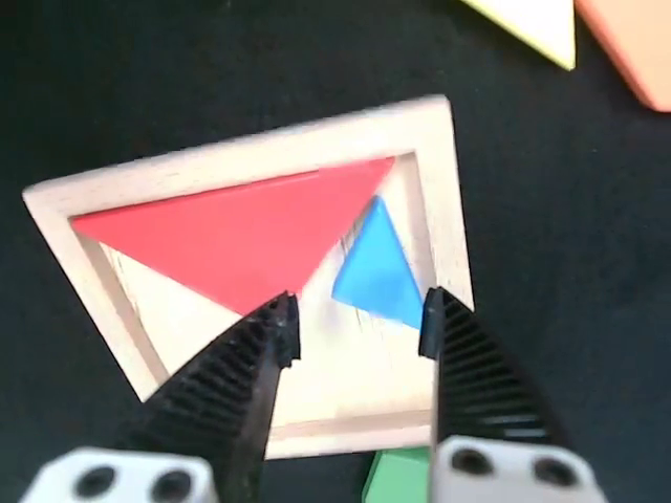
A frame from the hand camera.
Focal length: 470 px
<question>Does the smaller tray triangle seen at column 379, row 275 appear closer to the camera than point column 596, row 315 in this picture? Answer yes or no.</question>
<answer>yes</answer>
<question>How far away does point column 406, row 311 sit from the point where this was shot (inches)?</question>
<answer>~5.7 inches</answer>
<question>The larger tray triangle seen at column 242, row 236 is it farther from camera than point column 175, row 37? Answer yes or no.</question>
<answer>yes</answer>
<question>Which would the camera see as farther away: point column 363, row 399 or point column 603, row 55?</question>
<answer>point column 363, row 399</answer>
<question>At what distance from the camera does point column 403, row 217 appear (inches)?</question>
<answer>~5.4 inches</answer>
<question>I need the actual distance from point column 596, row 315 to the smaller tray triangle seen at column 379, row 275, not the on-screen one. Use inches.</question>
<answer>~3.1 inches</answer>
